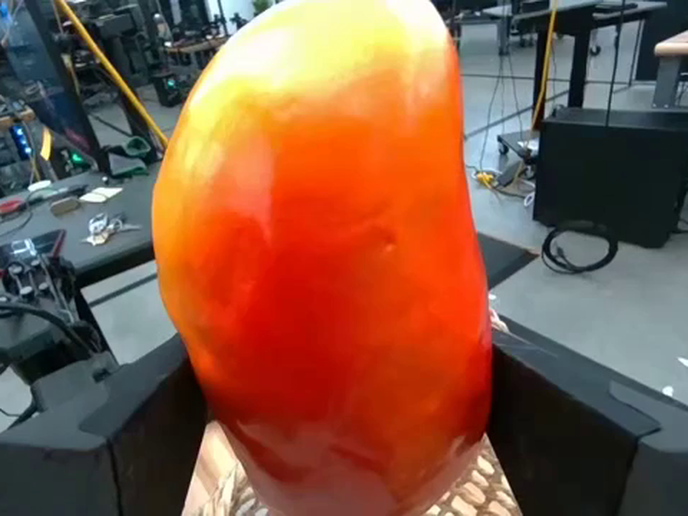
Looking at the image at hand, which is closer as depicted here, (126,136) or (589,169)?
(126,136)

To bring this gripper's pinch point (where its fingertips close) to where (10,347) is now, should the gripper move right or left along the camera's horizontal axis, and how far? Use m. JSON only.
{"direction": "left", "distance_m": 0.281}

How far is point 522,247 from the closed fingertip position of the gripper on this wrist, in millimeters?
2442

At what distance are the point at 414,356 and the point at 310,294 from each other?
0.020m

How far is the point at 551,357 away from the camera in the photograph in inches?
3.52

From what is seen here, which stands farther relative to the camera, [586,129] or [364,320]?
[586,129]

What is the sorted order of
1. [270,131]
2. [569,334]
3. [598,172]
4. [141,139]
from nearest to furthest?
[270,131]
[141,139]
[569,334]
[598,172]

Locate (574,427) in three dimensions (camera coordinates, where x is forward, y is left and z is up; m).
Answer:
(0.074, -0.035, -0.026)

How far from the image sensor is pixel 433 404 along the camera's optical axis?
0.079 m

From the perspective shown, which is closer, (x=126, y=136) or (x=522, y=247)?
(x=126, y=136)

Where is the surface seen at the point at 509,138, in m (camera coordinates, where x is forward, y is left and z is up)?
(3.291, -1.123, 0.818)

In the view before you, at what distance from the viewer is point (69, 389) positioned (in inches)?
13.87

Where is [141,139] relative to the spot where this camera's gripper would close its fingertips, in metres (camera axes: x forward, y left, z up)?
(1.079, 0.539, 0.333)

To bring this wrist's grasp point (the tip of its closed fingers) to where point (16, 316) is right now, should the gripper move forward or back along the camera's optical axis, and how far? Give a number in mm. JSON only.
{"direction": "forward", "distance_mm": 282}

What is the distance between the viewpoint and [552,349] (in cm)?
178.6

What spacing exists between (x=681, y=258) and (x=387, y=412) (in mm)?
2546

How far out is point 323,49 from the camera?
0.215 feet

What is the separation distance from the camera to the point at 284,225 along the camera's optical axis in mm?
66

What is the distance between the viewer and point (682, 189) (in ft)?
6.719

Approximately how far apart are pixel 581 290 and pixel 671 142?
2.232 feet

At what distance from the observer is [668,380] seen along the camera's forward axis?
162.0cm

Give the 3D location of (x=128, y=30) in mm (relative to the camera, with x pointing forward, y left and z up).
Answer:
(996, 482, 508)

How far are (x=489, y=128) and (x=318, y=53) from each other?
392.7cm

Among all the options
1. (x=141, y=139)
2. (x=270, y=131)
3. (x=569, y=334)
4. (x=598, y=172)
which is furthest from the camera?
(x=598, y=172)

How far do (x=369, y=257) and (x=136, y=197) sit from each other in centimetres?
106.0

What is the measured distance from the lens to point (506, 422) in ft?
0.303
